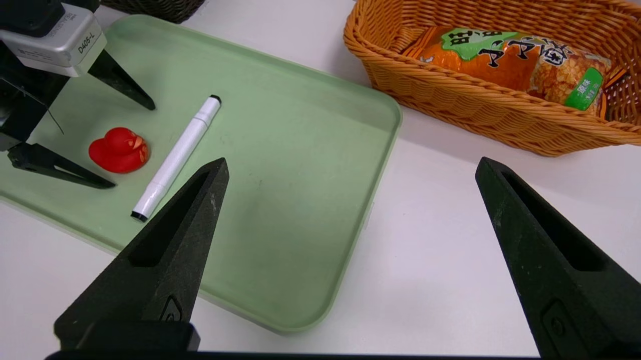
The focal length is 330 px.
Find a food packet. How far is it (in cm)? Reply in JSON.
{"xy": [524, 61], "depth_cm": 31.1}
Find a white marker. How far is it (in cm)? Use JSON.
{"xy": [166, 175], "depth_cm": 30.7}
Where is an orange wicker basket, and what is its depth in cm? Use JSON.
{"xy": [537, 125], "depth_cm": 30.0}
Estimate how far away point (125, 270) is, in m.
0.071
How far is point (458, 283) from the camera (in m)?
0.286
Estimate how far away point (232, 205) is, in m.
0.311
